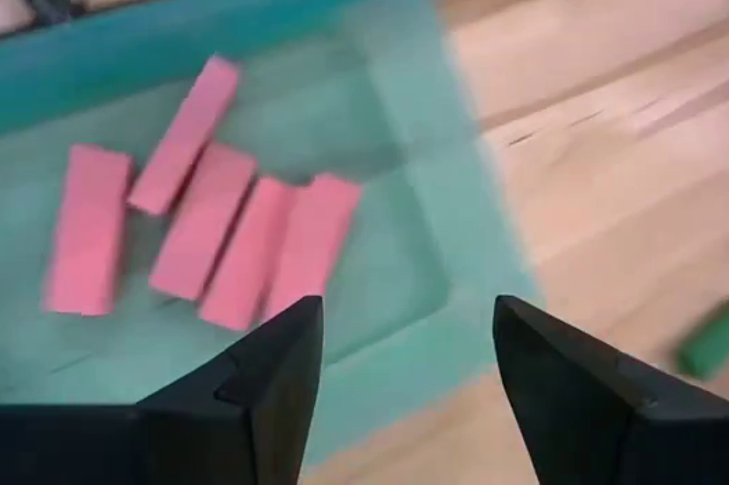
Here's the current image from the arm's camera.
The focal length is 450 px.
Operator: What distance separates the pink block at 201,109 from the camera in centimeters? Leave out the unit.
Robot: 20.1
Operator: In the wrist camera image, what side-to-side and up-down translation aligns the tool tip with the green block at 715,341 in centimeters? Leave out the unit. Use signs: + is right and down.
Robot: [+22.8, +11.6]
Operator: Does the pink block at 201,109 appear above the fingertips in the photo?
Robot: yes
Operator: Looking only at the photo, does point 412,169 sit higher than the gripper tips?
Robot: yes
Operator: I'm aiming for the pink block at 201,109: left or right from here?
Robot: left
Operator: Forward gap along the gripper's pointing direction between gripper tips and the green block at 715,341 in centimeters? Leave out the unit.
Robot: 16.9
